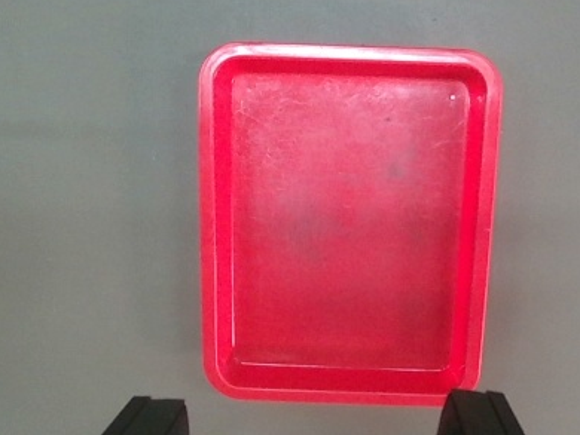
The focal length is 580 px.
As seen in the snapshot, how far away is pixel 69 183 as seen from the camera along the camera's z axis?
57.8cm

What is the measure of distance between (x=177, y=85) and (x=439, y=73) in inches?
9.45

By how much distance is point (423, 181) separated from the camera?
533 millimetres

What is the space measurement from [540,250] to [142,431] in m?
0.468

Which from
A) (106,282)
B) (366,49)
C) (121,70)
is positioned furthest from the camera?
(106,282)

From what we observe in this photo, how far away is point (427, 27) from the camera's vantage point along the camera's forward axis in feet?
1.670

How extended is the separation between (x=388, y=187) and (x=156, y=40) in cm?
25.2

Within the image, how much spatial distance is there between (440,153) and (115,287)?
0.345m

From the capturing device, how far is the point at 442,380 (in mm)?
558

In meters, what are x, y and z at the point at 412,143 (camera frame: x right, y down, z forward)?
(0.114, -0.069, 0.528)

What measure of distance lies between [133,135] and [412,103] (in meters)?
0.264

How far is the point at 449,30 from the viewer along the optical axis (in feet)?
1.662

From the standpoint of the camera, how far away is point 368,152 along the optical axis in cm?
53.5

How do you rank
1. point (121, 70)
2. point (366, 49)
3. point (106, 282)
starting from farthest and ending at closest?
point (106, 282) → point (121, 70) → point (366, 49)

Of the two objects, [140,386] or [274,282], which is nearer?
[274,282]

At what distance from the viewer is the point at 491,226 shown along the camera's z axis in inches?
19.82

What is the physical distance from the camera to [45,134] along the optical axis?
57.2 centimetres

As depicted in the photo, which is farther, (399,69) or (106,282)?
(106,282)

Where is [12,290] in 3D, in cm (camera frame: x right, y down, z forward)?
(-27.5, 7.3, 60.6)

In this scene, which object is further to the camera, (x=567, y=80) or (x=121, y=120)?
(x=121, y=120)

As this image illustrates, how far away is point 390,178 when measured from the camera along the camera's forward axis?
53.7 centimetres

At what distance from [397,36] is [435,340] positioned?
0.294 metres

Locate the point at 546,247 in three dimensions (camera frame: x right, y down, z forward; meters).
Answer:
(0.247, 0.029, 0.530)
